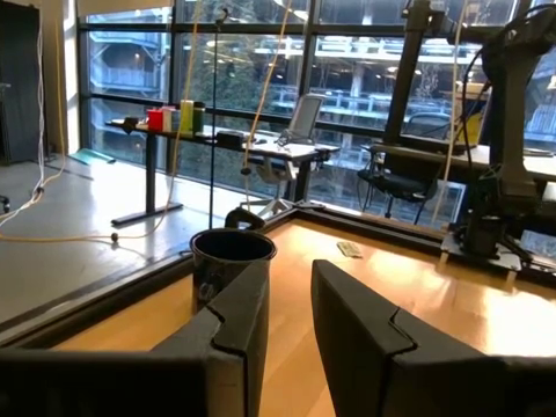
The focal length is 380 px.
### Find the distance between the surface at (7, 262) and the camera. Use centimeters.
Depth: 204.6 cm.

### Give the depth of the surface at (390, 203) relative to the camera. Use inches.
Somewhere near 114.2 in.

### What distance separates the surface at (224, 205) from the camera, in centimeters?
Around 320.3 cm.

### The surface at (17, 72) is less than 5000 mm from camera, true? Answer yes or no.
Yes

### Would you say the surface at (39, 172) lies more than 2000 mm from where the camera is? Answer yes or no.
Yes

